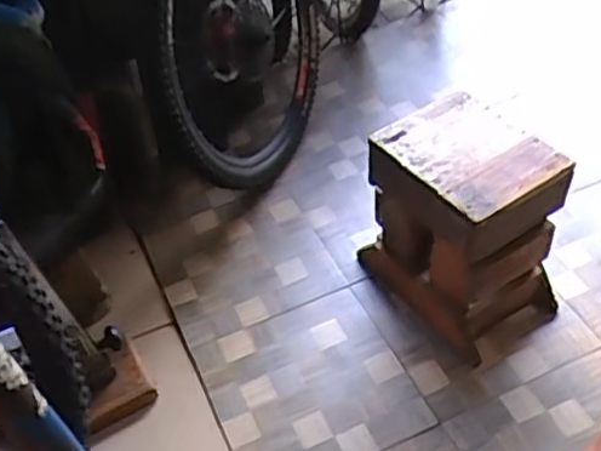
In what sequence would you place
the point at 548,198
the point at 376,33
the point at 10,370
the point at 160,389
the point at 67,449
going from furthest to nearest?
1. the point at 376,33
2. the point at 160,389
3. the point at 548,198
4. the point at 67,449
5. the point at 10,370

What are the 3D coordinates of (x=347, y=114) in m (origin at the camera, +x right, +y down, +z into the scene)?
(0.138, -0.329, 2.210)

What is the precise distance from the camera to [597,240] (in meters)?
1.79

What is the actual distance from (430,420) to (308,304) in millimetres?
393

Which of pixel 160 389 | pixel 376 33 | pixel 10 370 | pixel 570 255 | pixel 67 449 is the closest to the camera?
pixel 10 370

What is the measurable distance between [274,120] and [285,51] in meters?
0.23

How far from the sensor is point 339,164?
6.820ft

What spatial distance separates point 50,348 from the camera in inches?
44.92

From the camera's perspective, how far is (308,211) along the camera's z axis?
6.403 ft

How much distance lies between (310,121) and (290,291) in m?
0.61

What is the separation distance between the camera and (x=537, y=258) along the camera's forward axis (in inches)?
60.12

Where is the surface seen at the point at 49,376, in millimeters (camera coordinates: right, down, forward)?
(-394, 236, 1157)

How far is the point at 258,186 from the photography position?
1932 mm

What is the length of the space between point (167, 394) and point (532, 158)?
89.3cm

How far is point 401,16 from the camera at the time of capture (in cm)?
258.3

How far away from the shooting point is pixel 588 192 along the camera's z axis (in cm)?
187.8

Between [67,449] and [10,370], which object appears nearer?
[10,370]

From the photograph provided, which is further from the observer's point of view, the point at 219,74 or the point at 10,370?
the point at 219,74

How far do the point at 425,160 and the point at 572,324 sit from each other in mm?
520

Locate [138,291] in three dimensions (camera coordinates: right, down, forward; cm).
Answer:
(-38.2, 15.6, 174.9)

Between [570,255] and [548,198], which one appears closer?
[548,198]

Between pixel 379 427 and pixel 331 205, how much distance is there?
0.67m

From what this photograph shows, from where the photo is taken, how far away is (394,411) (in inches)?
59.78
